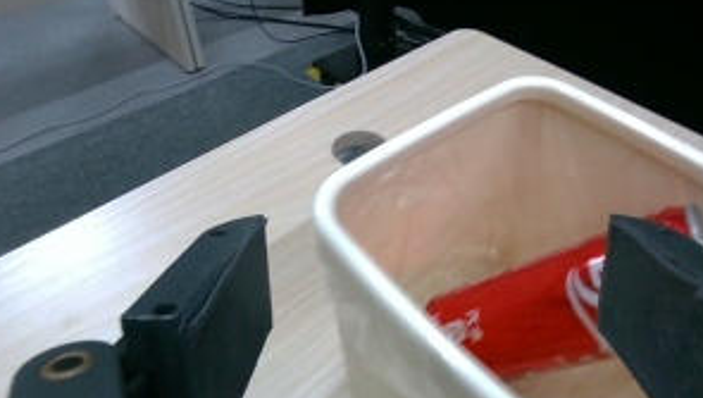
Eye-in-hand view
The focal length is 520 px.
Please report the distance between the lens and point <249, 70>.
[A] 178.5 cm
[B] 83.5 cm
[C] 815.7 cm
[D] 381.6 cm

[A] 178.5 cm

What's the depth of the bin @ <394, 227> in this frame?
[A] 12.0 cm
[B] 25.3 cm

[B] 25.3 cm

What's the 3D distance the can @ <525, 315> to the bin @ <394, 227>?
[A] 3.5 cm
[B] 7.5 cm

[B] 7.5 cm

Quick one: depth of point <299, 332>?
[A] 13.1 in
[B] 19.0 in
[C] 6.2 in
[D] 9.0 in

[A] 13.1 in

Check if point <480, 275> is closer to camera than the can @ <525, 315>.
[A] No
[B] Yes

[A] No

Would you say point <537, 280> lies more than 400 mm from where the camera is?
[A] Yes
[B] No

[B] No

